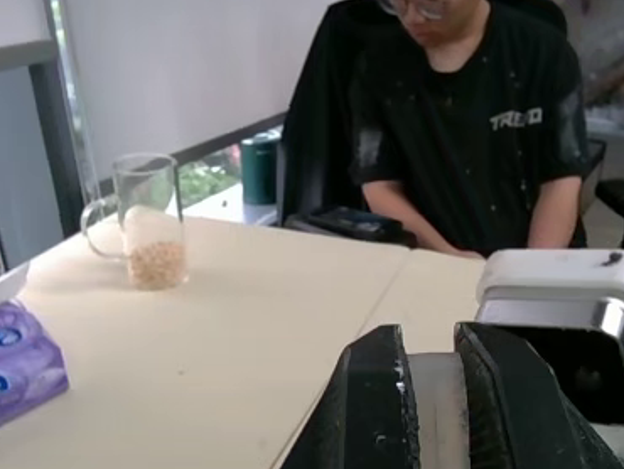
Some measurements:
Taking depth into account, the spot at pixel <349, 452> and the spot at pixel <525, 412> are 2.0 cm apart.
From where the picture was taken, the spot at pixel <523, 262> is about 17.6 cm away.
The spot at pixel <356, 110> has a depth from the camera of 120.6 cm.
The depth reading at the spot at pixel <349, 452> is 6.5 cm.
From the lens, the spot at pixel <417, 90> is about 113.9 cm away.
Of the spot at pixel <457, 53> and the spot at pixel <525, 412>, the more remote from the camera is the spot at pixel <457, 53>.
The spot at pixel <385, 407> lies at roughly 7.2 cm from the camera.
